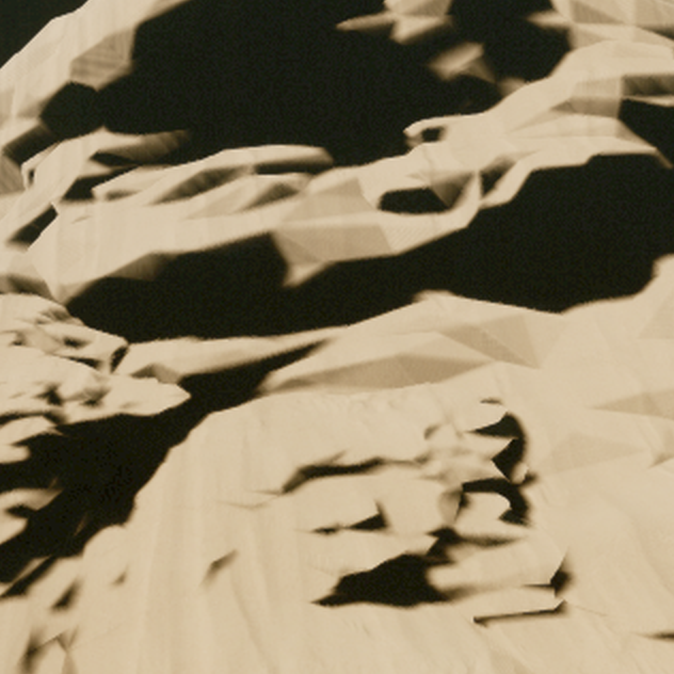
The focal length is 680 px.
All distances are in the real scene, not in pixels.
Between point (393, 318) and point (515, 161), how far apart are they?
12.8 ft

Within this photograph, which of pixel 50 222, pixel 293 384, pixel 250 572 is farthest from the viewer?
pixel 50 222

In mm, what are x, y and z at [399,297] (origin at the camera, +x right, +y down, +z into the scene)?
(1159, -816, 14017)

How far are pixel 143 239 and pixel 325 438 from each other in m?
5.09

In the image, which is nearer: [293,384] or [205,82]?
[293,384]

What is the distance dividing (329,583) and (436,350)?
518 cm

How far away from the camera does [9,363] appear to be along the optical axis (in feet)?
37.2

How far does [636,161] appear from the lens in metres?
14.5

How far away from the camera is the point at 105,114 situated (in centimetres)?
1384

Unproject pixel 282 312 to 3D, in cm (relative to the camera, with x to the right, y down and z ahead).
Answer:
(-113, -50, 1334)

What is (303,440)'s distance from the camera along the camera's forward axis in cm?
1116

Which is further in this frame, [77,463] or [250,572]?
[77,463]

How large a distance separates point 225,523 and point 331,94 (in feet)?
31.2

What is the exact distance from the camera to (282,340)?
12.9 m

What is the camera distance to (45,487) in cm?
1001

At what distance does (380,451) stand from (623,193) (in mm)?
7841

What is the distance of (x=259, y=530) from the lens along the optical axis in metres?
10.2

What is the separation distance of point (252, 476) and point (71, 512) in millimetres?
2886

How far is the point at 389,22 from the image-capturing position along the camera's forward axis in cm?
1492

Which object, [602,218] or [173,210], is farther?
[602,218]

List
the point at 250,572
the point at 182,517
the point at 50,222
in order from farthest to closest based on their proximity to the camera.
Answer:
the point at 50,222 → the point at 182,517 → the point at 250,572

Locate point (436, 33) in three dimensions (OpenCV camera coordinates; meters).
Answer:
(2.05, -6.60, 15.02)

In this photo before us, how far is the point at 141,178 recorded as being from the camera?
1365 cm
